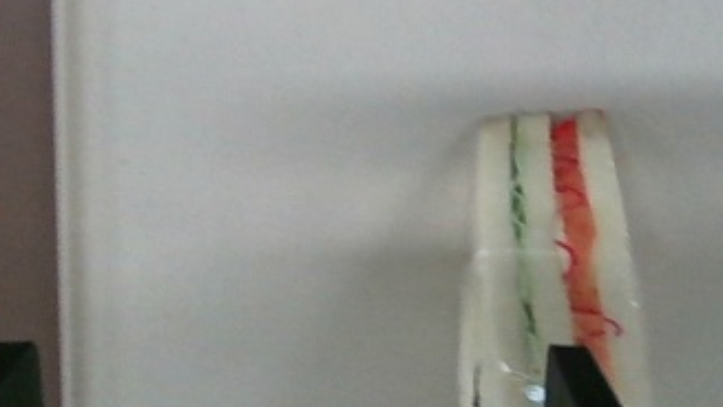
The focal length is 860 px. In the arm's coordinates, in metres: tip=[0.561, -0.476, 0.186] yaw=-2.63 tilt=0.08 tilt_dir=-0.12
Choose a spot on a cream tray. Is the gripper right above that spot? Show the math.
Cream tray: pixel (226, 204)
Going straight down, the gripper lands at: (360, 161)
Error right in the picture ≈ -0.055 m
Error up in the picture ≈ -0.018 m
Picture right, in the arm's axes = (cos(yaw), sin(yaw)) = (cos(-2.63), sin(-2.63)) = (-0.872, -0.490)
Picture up, in the arm's axes = (-sin(yaw), cos(yaw)) = (0.490, -0.872)
Move = error right × picture right + error up × picture up = -0.055 × (-0.872, -0.490) + (-0.018) × (0.490, -0.872) = (0.039, 0.043) m
New position = tip + move = (0.561, -0.476) + (0.039, 0.043) = (0.600, -0.433) m
Length of the move = √(0.039² + 0.043²) = 0.058 m
Lined up (within 0.02 m)? 0.058 ≥ 0.02, so no
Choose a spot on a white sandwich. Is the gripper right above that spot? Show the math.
White sandwich: pixel (560, 270)
Going straight down, the gripper lands at: (360, 161)
Error right in the picture ≈ 0.068 m
Error up in the picture ≈ -0.021 m
Picture right, in the arm's axes = (cos(yaw), sin(yaw)) = (cos(-2.63), sin(-2.63)) = (-0.872, -0.490)
Picture up, in the arm's axes = (-sin(yaw), cos(yaw)) = (0.490, -0.872)
Move = error right × picture right + error up × picture up = 0.068 × (-0.872, -0.490) + (-0.021) × (0.490, -0.872) = (-0.070, -0.015) m
New position = tip + move = (0.561, -0.476) + (-0.070, -0.015) = (0.491, -0.491) m
Length of the move = √((-0.070)² + (-0.015)²) = 0.072 m
Lined up (within 0.02 m)? 0.072 ≥ 0.02, so no
